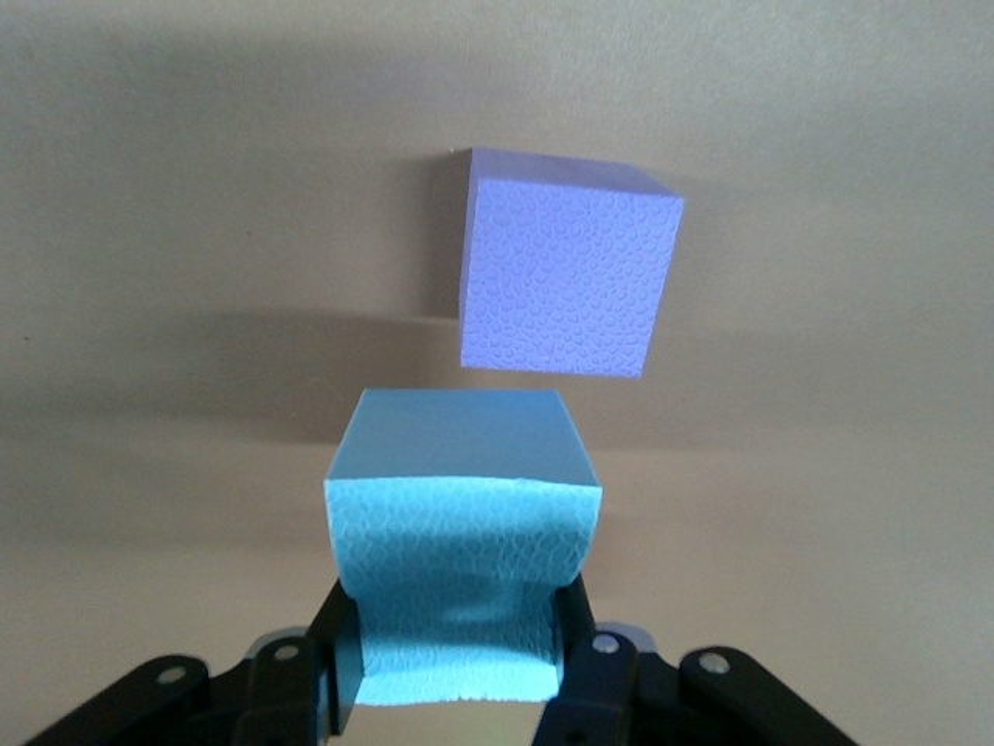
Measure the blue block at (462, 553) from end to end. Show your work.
Physical size ≈ 8.4 cm
Edges: (462, 390), (462, 698)
Size in the image = 698 − 390 = 308 px
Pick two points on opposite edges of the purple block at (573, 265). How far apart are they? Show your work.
Physical size ≈ 6.1 cm
Edges: (463, 256), (665, 274)
Size in the image = √((665 − 463)² + (274 − 256)²) = 203 px
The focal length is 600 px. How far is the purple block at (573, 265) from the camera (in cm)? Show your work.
Depth = focal length × physical size / size in the image = 600 × 6.1 / 203 = 18.0 cm
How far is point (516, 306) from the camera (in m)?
0.183
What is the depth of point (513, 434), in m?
0.157
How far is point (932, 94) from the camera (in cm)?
21.9
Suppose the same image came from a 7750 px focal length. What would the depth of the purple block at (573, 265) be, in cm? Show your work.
Depth = focal length × physical size / size in the image = 7750 × 6.1 / 203 = 232.9 cm
